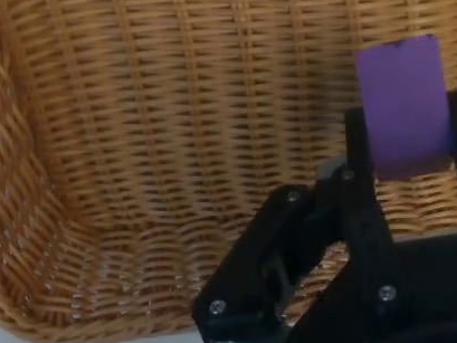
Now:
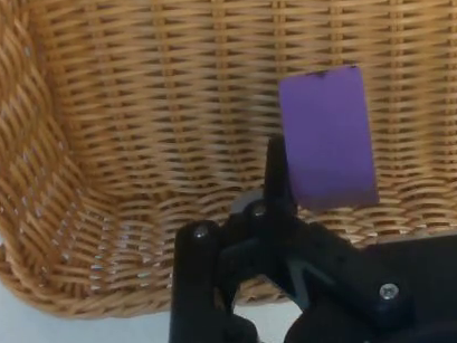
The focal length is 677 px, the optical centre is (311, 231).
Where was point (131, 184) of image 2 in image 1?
[111, 216]
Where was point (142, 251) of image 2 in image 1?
[122, 280]
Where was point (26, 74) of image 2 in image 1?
[7, 113]
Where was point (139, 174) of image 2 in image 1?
[119, 206]
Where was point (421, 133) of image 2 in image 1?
hidden
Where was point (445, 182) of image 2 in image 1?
[413, 207]
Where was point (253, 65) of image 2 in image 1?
[225, 100]
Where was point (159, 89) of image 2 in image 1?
[136, 125]
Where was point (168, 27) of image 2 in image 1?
[143, 67]
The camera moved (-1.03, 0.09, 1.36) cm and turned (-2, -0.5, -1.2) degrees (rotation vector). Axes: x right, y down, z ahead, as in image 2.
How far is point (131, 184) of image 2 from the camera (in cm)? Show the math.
Match in image 1: (111, 216)
Lens distortion: small
Without the rotation = (111, 216) rotated by (2, 0.5, 1.2) degrees = (118, 188)
Parallax in x = 118 - 131 = -13 px
Pixels from centre = 118 - 311 = -193 px
Depth = (focal length × move right - pixels from centre × move ahead) / parallax = (677 × (-1.03) - (-193) × 1.36) / (-13) = (-697.31 - (-262.48)) / (-13) = -434.83 / (-13) = 33.4 cm
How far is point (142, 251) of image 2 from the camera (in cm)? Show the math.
Match in image 1: (122, 280)
Lens distortion: small
Without the rotation = (122, 280) rotated by (2, 0.5, 1.2) degrees = (128, 252)
Parallax in x = 128 - 142 = -14 px
Pixels from centre = 128 - 311 = -183 px
Depth = (focal length × move right - pixels from centre × move ahead) / parallax = (677 × (-1.03) - (-183) × 1.36) / (-14) = (-697.31 - (-248.88)) / (-14) = -448.43 / (-14) = 32.0 cm
